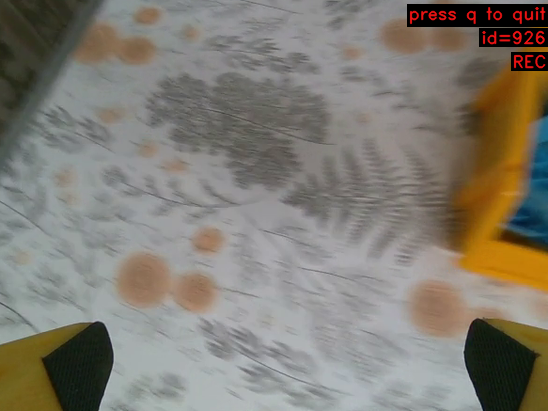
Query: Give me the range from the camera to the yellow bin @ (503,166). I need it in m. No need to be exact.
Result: 0.22
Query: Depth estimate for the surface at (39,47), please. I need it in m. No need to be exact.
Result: 0.37
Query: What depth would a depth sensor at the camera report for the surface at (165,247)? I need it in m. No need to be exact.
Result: 0.28
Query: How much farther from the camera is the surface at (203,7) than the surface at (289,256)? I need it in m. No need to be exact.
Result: 0.07
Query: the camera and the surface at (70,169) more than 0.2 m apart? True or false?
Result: true
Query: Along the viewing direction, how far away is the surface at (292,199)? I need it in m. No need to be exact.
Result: 0.29
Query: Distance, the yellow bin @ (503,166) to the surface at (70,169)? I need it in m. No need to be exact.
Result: 0.31
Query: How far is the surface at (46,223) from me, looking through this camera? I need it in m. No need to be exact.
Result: 0.29
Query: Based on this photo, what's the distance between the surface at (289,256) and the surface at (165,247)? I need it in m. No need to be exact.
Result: 0.09
